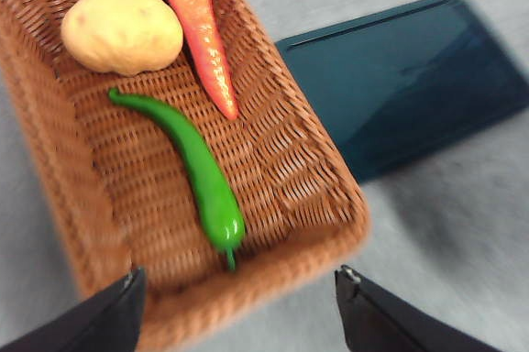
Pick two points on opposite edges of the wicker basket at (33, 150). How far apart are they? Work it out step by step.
Actual size ≈ 19.9 cm
Opposite edges: (44, 188), (283, 60)
Apparent size = √((283 − 44)² + (188 − 60)²) = 271 px
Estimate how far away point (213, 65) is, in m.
0.344
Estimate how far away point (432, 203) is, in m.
0.381
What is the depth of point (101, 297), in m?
0.107
